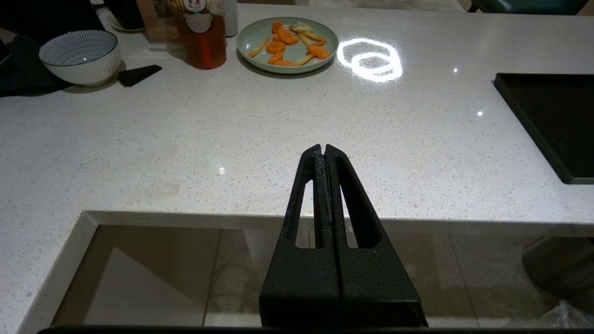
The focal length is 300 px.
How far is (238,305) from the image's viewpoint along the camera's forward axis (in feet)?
3.63

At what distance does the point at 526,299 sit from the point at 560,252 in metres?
0.23

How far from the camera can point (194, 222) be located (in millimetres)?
379

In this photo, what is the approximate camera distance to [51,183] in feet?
1.28

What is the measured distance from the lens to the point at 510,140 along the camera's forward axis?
468mm

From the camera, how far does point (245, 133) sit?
17.94 inches

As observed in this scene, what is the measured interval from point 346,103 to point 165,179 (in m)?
0.31

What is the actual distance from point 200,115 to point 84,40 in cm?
25.7

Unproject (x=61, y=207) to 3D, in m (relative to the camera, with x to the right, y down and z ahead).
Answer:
(-0.287, 0.044, 0.369)

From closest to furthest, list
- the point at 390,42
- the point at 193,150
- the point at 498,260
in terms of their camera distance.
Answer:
1. the point at 193,150
2. the point at 390,42
3. the point at 498,260

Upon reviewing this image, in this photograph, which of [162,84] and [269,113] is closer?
[269,113]

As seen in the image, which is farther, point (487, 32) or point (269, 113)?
point (487, 32)

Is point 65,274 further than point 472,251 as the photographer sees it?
No

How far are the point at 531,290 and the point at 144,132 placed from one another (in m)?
1.46

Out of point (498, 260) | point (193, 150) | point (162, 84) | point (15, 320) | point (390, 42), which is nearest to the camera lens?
point (15, 320)

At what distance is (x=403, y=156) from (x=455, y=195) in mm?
88

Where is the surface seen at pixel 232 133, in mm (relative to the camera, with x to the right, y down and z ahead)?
(-95, -57, 456)

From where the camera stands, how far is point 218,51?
21.46 inches

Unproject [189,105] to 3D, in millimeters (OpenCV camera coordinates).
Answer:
(-174, -106, 492)

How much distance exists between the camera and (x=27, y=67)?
1.639ft

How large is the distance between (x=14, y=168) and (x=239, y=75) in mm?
353

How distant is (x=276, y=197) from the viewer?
0.39 m

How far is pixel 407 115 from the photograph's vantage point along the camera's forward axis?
495 mm
